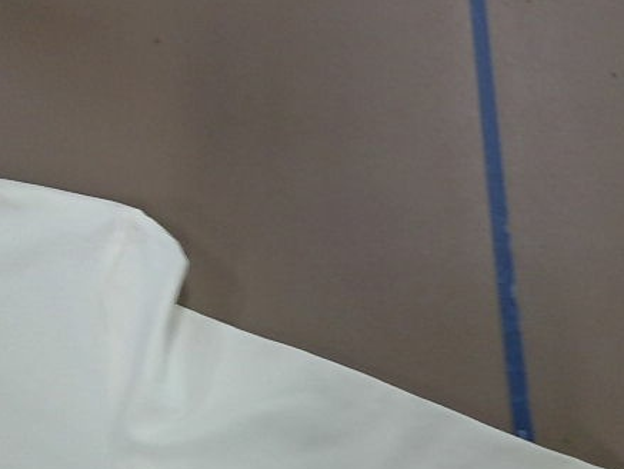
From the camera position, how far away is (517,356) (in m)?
0.346

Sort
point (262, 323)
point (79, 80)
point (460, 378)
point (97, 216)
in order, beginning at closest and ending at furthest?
point (460, 378), point (262, 323), point (97, 216), point (79, 80)

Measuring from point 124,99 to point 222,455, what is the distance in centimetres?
23.9

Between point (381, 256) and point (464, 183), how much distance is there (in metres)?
0.065

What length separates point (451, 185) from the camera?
38.5 centimetres

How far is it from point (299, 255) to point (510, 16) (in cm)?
20.1

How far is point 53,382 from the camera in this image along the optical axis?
1.273 ft

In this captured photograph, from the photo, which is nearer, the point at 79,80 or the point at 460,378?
the point at 460,378

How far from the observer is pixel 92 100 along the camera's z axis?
1.476ft

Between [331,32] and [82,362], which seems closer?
[82,362]

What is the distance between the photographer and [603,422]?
0.328m

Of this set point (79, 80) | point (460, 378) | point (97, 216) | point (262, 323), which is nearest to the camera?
point (460, 378)

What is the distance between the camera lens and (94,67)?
0.458m

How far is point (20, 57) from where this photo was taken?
1.550 ft

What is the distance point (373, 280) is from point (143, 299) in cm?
13.6

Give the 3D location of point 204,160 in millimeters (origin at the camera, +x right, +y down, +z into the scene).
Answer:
(-67, -46, 420)

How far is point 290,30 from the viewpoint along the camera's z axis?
44.0 centimetres

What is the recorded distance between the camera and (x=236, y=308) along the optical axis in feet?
1.258

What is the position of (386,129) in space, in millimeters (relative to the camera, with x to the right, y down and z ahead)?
(46, -64, 404)

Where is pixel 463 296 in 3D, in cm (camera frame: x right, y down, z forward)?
(8.4, 3.4, 36.2)

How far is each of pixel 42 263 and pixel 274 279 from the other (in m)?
0.148

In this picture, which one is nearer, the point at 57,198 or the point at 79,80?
the point at 57,198

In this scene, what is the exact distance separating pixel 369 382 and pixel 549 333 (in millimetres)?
100
